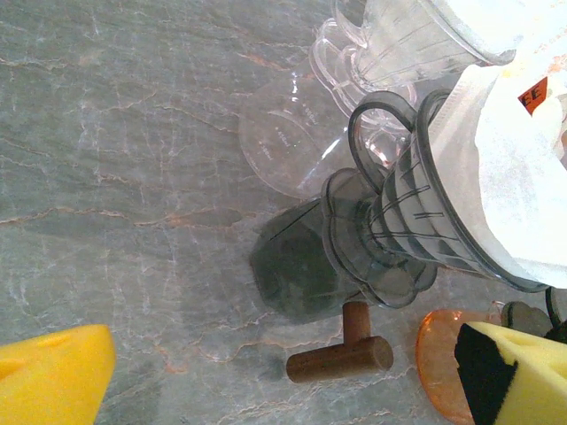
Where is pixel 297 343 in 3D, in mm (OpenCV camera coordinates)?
(14, 102, 272)

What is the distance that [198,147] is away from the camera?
0.291 m

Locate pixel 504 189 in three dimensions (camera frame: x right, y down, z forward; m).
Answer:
(0.094, -0.010, 0.145)

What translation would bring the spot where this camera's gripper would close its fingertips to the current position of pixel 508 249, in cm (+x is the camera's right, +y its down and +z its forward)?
(8.4, -2.1, 3.5)

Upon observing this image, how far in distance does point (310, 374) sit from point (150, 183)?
17.5cm

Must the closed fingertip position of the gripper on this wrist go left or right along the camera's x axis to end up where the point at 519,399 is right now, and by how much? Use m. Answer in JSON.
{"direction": "right", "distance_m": 0.048}

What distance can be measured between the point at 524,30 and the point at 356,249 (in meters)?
0.144

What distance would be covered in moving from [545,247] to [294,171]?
22.4 cm

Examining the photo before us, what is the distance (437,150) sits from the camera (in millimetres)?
146

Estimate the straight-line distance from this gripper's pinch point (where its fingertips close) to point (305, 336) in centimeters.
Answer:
19.6

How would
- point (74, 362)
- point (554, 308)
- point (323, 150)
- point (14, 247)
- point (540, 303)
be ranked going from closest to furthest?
point (74, 362) → point (14, 247) → point (554, 308) → point (323, 150) → point (540, 303)

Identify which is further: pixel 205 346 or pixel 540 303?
pixel 540 303

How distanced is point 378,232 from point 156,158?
0.175m

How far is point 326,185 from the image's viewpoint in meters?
0.214

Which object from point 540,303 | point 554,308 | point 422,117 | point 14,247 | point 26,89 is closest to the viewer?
point 422,117

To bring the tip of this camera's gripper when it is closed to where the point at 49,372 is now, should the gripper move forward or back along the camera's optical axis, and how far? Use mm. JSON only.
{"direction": "back", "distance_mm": 23}

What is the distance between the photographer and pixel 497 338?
0.257 feet

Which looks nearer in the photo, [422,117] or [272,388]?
[422,117]

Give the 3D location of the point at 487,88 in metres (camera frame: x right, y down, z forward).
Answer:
(0.093, -0.055, 0.154)

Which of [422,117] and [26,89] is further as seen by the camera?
[26,89]

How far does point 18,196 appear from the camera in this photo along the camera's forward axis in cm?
21.0

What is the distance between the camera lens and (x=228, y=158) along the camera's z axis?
0.993ft

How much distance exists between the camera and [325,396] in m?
0.268

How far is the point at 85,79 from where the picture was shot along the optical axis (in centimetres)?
26.1

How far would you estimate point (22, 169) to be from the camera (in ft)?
0.711

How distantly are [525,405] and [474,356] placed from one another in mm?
17

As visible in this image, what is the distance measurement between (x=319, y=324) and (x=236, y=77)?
246mm
